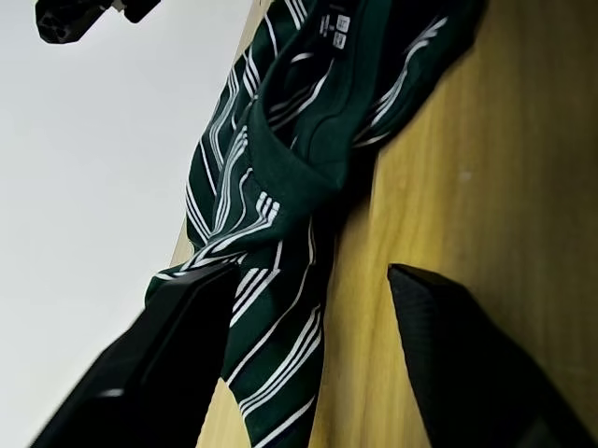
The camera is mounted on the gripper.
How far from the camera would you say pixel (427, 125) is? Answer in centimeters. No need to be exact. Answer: 13
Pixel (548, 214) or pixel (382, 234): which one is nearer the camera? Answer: pixel (548, 214)
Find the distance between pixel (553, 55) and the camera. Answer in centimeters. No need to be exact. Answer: 9
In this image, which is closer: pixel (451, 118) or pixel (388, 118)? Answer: pixel (451, 118)
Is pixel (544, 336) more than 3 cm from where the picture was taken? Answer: yes
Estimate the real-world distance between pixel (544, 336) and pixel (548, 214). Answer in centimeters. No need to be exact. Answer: 3
